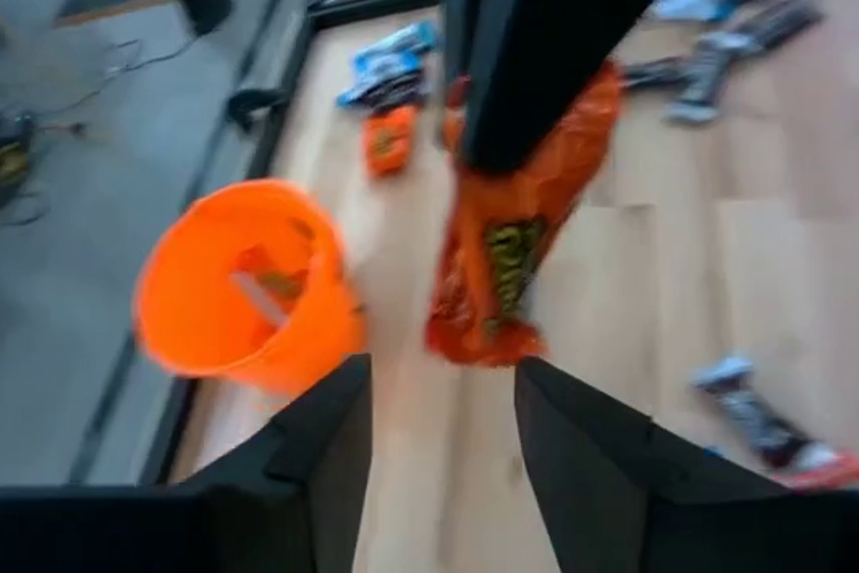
the orange wrapper @ x=513, y=233 left/right of gripper = right
wrist-cam vertical offset from the tool axis to the orange wrapper @ x=513, y=233 (millimeters; positive means down) = -29
the orange wrapper @ x=513, y=233 ahead of fingertips along the tool axis (millimeters) = 6
